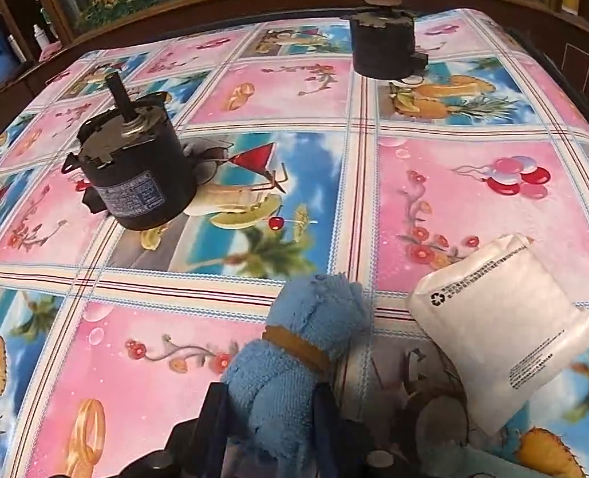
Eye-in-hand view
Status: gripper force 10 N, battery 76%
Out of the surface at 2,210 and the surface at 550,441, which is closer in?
I'd say the surface at 550,441.
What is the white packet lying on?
The patterned tablecloth
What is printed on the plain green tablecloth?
The tablecloth isn't plain green; it has pink and blue squares printed with flowers, balloons, fruit and beach scenes.
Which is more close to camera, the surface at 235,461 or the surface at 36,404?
The surface at 235,461, I think.
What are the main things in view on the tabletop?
Two black motors, a bundled blue cloth, a white packet
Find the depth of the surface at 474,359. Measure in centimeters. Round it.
Approximately 12cm.
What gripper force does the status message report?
10 N
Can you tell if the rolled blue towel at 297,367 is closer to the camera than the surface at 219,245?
Yes.
